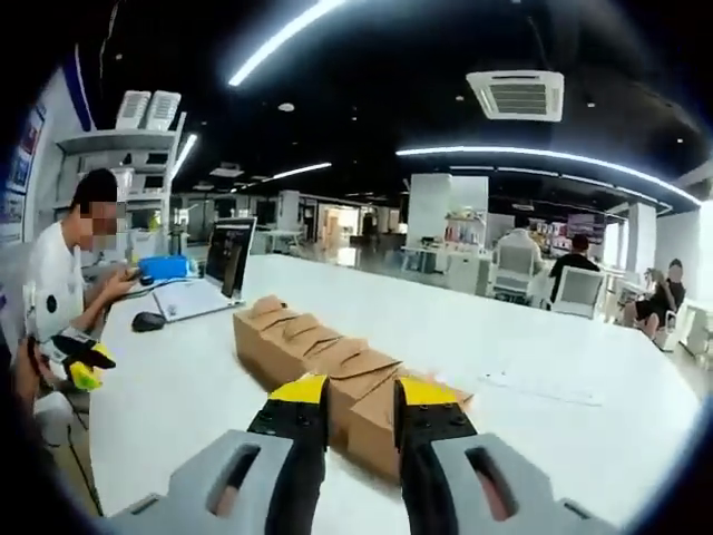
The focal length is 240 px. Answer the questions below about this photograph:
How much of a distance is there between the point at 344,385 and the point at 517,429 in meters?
0.26

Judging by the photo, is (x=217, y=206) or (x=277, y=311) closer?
(x=277, y=311)

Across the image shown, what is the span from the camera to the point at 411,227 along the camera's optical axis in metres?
5.22

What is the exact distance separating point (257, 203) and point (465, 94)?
15.798 ft

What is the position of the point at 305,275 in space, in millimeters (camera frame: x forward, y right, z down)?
(1095, -267, 31)

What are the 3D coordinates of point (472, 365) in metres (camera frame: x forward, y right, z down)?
(0.402, 0.220, 0.190)

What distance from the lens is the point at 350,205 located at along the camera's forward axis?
518.1 centimetres

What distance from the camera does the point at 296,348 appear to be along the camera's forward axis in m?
0.29

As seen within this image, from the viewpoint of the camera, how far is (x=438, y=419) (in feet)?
0.23

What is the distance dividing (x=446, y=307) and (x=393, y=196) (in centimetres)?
489.6

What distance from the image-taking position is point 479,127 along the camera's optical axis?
2.53m

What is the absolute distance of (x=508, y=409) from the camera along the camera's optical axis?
0.860ft

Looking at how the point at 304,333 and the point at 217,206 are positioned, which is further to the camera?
the point at 217,206

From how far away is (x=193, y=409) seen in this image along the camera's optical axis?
218 millimetres

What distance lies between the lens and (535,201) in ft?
13.73

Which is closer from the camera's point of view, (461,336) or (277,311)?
(277,311)

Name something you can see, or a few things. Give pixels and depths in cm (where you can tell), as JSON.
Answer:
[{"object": "seated person", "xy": [68, 268]}, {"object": "open laptop", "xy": [226, 258], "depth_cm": 68.5}, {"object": "mouse", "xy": [147, 321]}]

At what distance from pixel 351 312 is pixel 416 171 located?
5109mm
